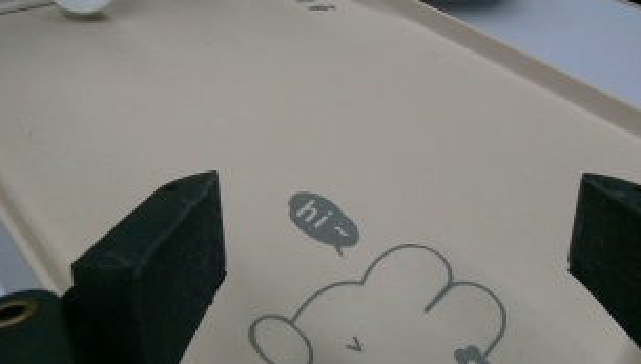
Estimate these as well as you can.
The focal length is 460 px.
Question: What is the distance between the camera and the point at x=394, y=163?
Answer: 20.5 cm.

Question: closer one? the point at x=442, y=118 / the point at x=551, y=312
Answer: The point at x=551, y=312.

Question: Depth reading at the point at x=488, y=129?
Answer: 22.9 cm.

Question: If I'm looking through this camera, how far away is the point at x=17, y=236?
Answer: 15.5 cm.

Question: please estimate depth for the point at x=328, y=186
Answer: 19.2 cm.

